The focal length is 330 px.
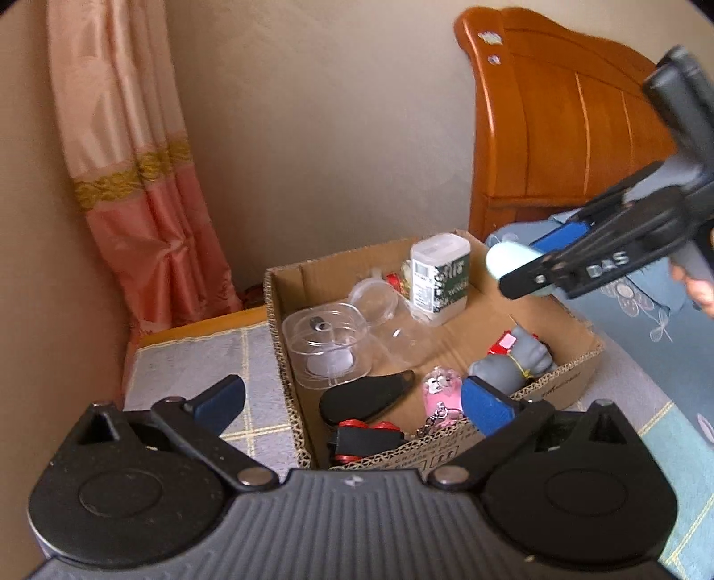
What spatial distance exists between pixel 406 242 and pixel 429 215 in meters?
0.63

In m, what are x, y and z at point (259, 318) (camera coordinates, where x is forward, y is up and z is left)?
(0.404, -0.025, 0.117)

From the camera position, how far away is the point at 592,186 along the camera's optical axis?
2.573 ft

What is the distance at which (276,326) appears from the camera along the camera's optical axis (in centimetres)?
28.5

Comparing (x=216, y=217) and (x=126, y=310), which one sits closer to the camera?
(x=126, y=310)

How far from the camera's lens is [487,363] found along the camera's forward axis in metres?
0.24

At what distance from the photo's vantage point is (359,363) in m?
0.31

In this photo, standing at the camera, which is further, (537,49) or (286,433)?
(537,49)

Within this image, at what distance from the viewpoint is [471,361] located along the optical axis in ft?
0.99

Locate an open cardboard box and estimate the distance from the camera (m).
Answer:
[574, 370], 0.207 m

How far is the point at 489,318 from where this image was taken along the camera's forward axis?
14.02 inches

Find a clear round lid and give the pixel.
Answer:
[374, 300]

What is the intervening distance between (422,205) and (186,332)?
0.78m

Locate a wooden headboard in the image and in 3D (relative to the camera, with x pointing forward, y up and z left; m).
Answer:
[558, 116], at (0.680, 0.499, -0.563)

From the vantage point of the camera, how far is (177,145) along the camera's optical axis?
0.54 m

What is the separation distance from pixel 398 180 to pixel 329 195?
0.20 m

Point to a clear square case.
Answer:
(326, 346)

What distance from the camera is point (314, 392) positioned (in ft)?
0.94

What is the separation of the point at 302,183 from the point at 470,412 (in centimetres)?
82.7

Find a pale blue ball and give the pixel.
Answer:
[507, 259]

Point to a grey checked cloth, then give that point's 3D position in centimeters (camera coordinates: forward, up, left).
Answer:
(201, 366), at (33.2, -7.4, 16.6)

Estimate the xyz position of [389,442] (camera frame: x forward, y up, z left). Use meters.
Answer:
(0.195, -0.090, -0.023)

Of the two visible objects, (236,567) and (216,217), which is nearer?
(236,567)
